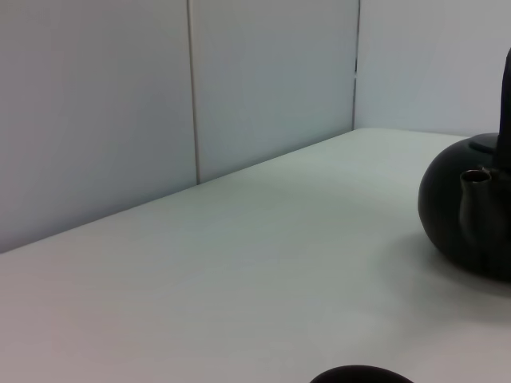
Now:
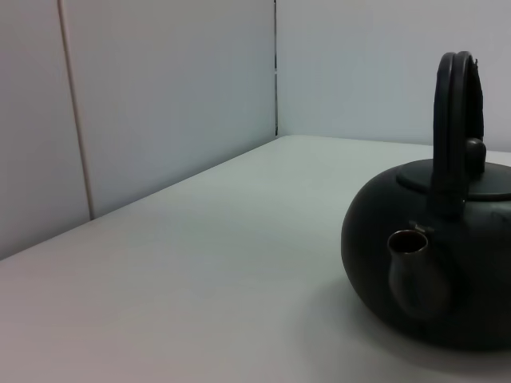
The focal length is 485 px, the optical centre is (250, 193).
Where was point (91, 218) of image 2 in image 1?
[197, 183]
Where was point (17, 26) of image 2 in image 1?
[159, 20]
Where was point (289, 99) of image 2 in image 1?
[367, 94]
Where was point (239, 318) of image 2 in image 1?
[329, 254]
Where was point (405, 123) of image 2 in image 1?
[479, 118]
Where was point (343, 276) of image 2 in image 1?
[418, 230]
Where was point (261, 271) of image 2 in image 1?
[345, 225]
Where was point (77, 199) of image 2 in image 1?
[189, 165]
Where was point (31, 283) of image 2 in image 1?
[161, 222]
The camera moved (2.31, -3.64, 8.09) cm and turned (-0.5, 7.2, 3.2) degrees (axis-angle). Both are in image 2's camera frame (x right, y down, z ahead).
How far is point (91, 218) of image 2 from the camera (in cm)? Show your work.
Same point in image 1: (197, 183)
Lens distortion: small
Without the rotation = (197, 183) rotated by (0.5, -7.2, -3.2) degrees = (134, 183)
Disparity in x = 134 - 91 = 43 px
Pixels from centre = 134 - 250 = -116 px
Depth = (focal length * move right - pixels from centre * move ahead) / disparity = (485 * 2.31 - (-116) * 8.09) / 43 = (1120.35 - (-938.44)) / 43 = 2058.79 / 43 = 47.9 cm
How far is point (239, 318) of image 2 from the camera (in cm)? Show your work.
Same point in image 1: (329, 254)
Lens distortion: small
Without the rotation = (329, 254) rotated by (0.5, -7.2, -3.2) degrees = (270, 246)
Disparity in y = 246 - 318 = -72 px
Pixels from centre = 246 - 193 = 53 px
Depth = (focal length * move down - pixels from centre * move ahead) / disparity = (485 * (-3.64) - 53 * 8.09) / (-72) = (-1765.4 - 428.77) / (-72) = -2194.17 / (-72) = 30.5 cm
